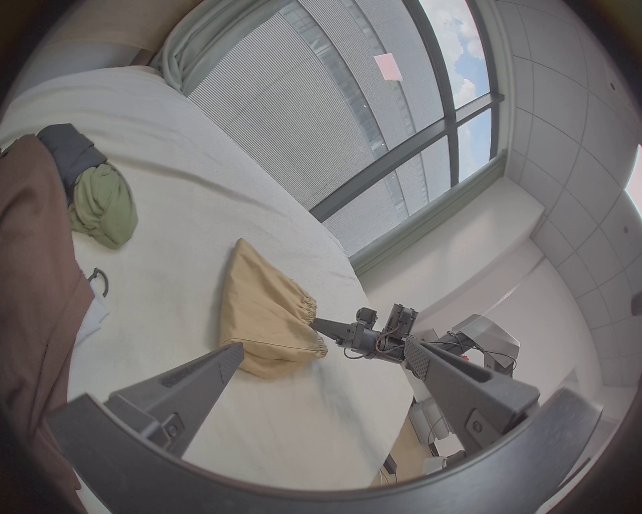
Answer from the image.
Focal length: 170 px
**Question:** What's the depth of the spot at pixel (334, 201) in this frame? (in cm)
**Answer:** Depth: 145.7 cm.

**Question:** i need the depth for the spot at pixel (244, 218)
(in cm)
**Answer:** Approximately 47.7 cm.

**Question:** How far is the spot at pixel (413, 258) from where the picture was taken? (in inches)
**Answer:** It's 79.1 in away.

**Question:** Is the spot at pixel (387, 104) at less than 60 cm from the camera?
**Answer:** No.

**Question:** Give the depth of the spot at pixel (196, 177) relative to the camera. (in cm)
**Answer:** It's 36.9 cm away.

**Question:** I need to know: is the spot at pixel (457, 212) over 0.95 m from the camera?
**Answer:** Yes.

